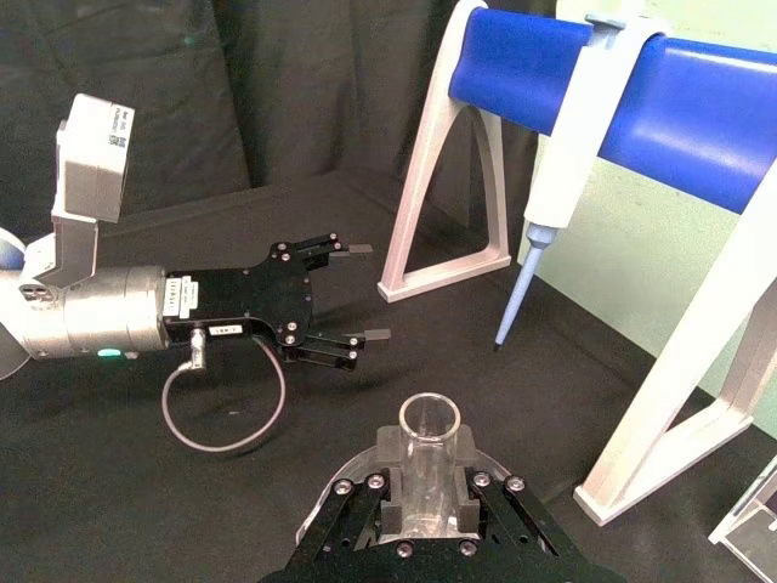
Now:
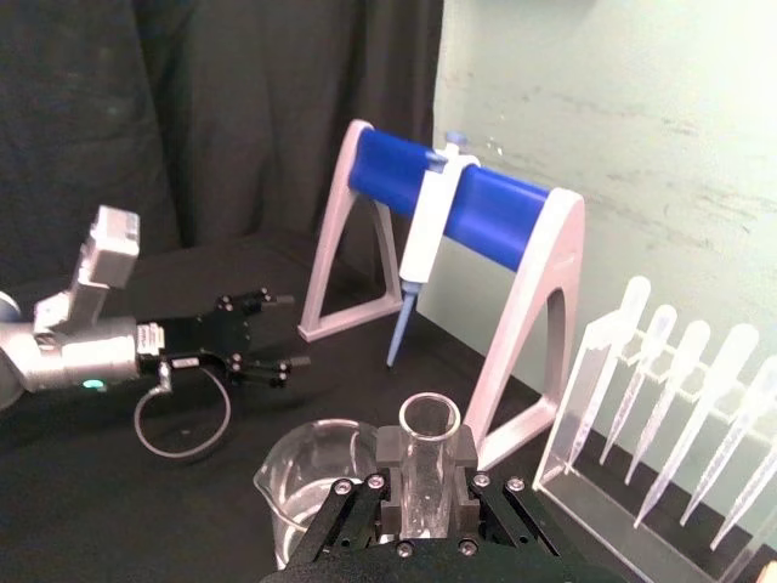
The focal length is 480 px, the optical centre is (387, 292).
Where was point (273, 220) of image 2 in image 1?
[353, 157]
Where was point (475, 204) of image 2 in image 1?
[661, 101]
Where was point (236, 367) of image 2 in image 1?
[290, 340]
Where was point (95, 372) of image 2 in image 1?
[108, 339]
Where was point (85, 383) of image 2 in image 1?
[99, 352]
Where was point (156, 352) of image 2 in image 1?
[186, 316]
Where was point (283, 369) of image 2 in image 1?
[354, 345]
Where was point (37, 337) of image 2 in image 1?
[24, 290]
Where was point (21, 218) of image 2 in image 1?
hidden
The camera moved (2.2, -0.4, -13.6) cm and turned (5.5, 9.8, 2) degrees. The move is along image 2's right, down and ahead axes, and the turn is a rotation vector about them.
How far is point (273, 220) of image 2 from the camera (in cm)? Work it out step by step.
Same point in image 1: (353, 157)
Lens distortion: small
With the camera's turn undone = (353, 157) rotated by (-5.5, -9.8, -2) degrees = (266, 205)
Shift in y = 205 − 220 = -15 px
Pixels from centre = 205 − 292 = -87 px
Depth = (focal length × move down − pixels from centre × move ahead) / shift = (480 × (-0.4) − (-87) × (-13.6)) / (-15) = (-192 − 1183.2) / (-15) = -1375.2 / (-15) = 91.7 cm
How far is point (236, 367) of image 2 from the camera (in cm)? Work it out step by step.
Same point in image 1: (290, 340)
Lens distortion: small
With the camera's turn undone = (290, 340) rotated by (-5.5, -9.8, -2) degrees = (201, 396)
Shift in x = 201 − 236 = -35 px
Pixels from centre = 201 − 387 = -186 px
Depth = (focal length × move right − pixels from centre × move ahead) / shift = (480 × 2.2 − (-186) × (-13.6)) / (-35) = (1056 − 2529.6) / (-35) = -1473.6 / (-35) = 42.1 cm
